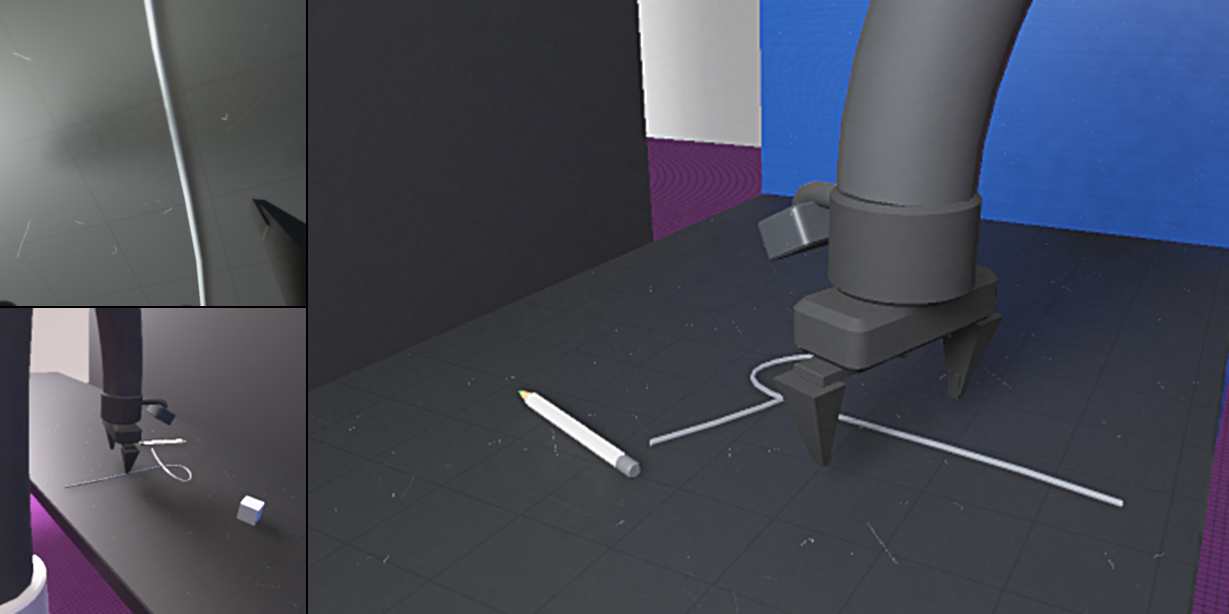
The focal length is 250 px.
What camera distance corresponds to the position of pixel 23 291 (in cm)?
16.2

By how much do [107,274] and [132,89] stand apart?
114mm

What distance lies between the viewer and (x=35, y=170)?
120 mm

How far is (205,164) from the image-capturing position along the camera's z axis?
0.119 metres

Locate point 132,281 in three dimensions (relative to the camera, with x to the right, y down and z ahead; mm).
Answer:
(-13, 80, 158)

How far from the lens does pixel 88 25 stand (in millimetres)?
91

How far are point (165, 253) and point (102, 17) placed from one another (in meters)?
0.123

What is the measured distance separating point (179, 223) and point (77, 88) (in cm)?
8.5

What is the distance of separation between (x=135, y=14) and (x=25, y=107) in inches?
2.28

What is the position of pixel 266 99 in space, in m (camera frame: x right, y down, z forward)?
(0.047, -0.022, 0.105)

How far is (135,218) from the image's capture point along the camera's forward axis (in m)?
0.134

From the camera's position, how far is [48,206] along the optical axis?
0.130 metres

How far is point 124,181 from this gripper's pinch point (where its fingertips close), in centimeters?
2.1

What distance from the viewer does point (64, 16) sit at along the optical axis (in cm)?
9.0

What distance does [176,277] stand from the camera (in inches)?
6.15

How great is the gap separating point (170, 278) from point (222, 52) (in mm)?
131

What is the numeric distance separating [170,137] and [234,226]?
6.3 centimetres

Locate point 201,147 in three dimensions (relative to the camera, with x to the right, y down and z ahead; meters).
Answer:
(0.022, -0.002, 0.115)

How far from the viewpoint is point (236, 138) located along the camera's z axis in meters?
0.113
